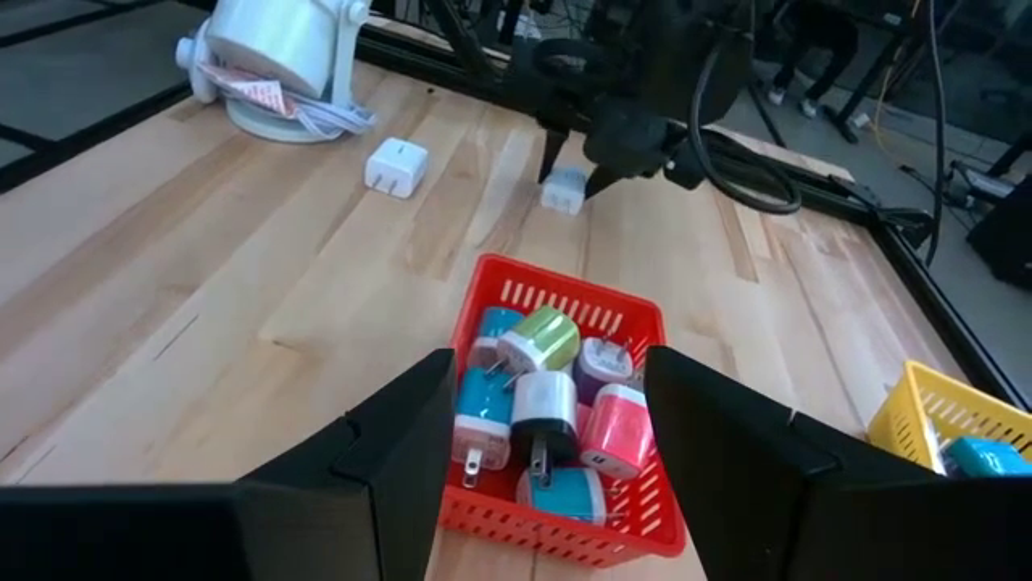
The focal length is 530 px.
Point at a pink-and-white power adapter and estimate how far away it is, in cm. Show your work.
Pixel: (618, 434)
Opposite edges: (603, 473), (636, 391)
Size in pixels = √((636 − 603)² + (473 − 391)²) = 88 px
Actual size ≈ 4.1 cm
Depth = focal length × actual size / size in pixels = 530 × 4.1 / 88 = 24.7 cm
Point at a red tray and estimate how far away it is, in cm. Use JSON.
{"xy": [513, 284], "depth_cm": 31.4}
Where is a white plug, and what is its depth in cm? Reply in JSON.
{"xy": [395, 163], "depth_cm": 41.9}
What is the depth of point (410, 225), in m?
0.410
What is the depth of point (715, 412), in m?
0.077
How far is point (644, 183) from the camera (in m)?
0.572
